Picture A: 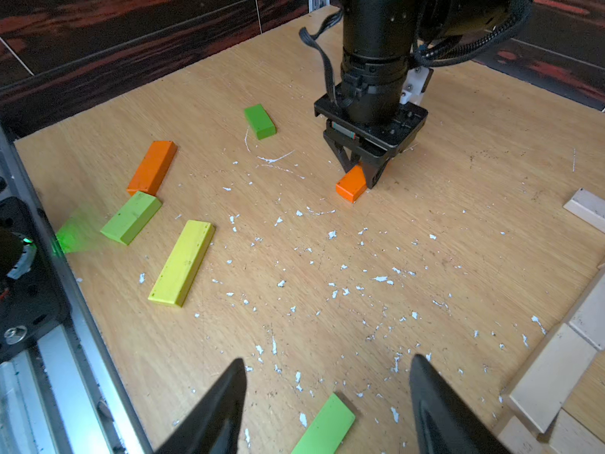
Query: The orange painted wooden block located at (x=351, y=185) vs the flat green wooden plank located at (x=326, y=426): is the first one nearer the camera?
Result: Nope.
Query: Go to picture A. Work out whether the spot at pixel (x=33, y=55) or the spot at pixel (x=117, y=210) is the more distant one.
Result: The spot at pixel (x=33, y=55).
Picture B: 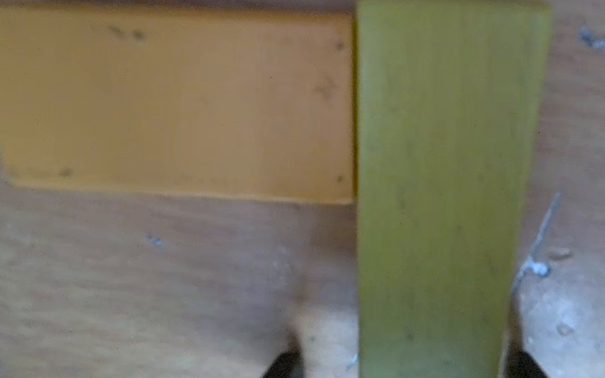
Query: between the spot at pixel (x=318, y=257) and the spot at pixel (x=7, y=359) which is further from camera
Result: The spot at pixel (x=7, y=359).
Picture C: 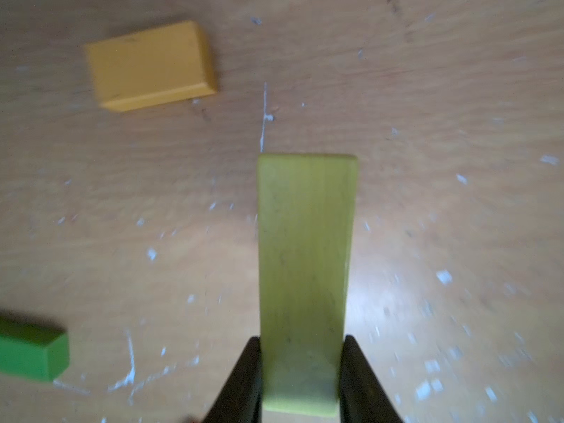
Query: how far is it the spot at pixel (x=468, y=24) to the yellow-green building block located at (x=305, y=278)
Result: 14.0 cm.
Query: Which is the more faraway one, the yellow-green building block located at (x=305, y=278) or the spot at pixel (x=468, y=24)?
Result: The spot at pixel (x=468, y=24).
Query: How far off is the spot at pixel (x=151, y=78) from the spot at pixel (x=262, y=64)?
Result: 5.6 cm.
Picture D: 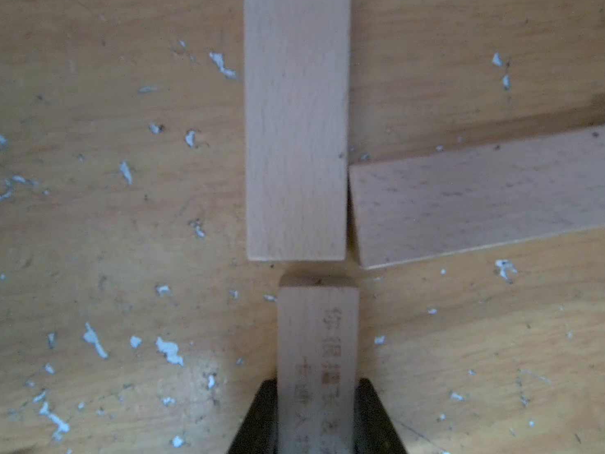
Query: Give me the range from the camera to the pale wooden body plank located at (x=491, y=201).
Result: 8.0 cm.
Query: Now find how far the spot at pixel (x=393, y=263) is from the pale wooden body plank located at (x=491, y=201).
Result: 3.3 cm.
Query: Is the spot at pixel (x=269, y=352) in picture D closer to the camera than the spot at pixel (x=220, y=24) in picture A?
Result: Yep.
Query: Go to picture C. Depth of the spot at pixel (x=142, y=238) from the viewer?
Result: 15.7 cm.
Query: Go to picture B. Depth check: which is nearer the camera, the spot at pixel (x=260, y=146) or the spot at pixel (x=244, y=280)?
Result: The spot at pixel (x=260, y=146).
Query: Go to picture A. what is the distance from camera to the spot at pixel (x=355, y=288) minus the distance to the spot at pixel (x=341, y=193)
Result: -5.7 cm.
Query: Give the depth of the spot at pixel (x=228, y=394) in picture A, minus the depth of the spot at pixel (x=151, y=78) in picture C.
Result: -4.3 cm.
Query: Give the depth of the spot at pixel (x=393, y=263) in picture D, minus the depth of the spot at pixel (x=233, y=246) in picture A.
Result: -22.0 cm.
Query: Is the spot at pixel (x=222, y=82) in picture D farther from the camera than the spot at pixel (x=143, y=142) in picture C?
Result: Nope.
